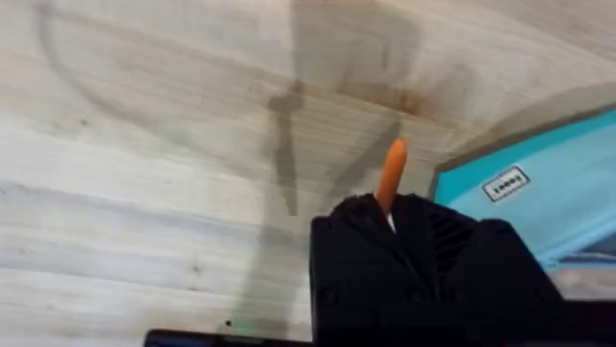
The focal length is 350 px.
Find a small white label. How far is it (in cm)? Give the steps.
Position in the image: (512, 179)
Edges: (487, 194), (523, 173)
Apparent span = sqrt((523 - 487)^2 + (194 - 173)^2) = 42 px
Real span: about 3.3 cm
Distance from the camera = focal length * real span / apparent span = 350 * 3.3 / 42 = 27.5 cm
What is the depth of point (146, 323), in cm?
36.8
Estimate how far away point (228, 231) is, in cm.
32.7
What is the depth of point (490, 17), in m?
0.265
